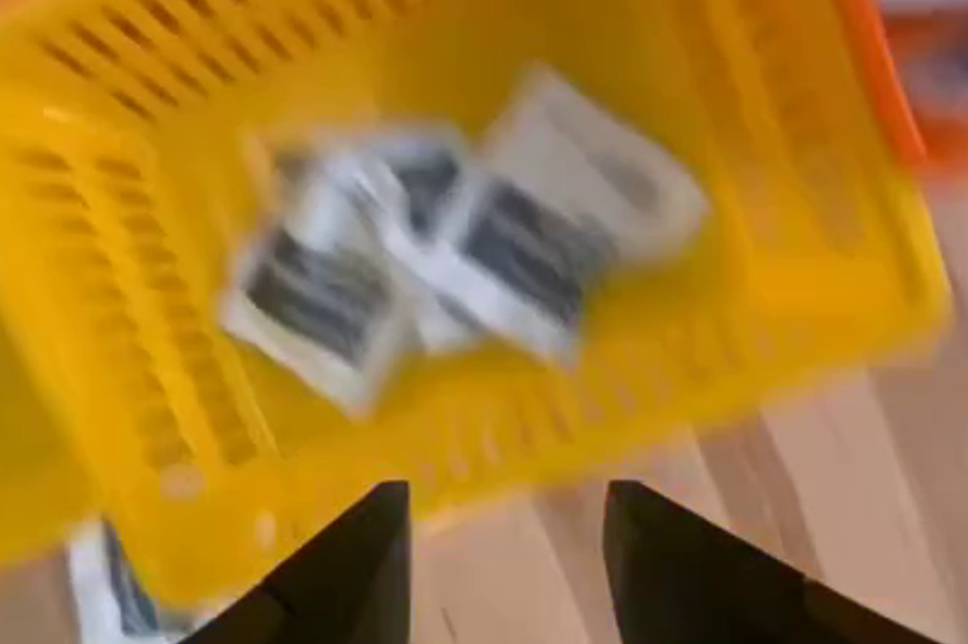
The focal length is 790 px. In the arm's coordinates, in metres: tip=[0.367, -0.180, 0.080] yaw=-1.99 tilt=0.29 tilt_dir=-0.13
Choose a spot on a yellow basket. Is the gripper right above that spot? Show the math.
Yellow basket: at (467, 408)
Spot straight below the gripper: (518, 463)
Error right in the picture ~ -0.012 m
Error up in the picture ~ 0.005 m
Picture right, in the arm's axes = (cos(yaw), sin(yaw)) = (cos(-1.99), sin(-1.99)) = (-0.407, -0.913)
Picture up, in the arm's axes = (-sin(yaw), cos(yaw)) = (0.913, -0.407)
Move = error right * picture right + error up * picture up = -0.012 * (-0.407, -0.913) + 0.005 * (0.913, -0.407) = (0.009, 0.009) m
Goal = tip + move = (0.367, -0.180) + (0.009, 0.009) = (0.376, -0.171) m
Length of the move = sqrt(0.009**2 + 0.009**2) = 0.013 m
Lined up (within 0.02 m)? 0.013 < 0.02, so yes
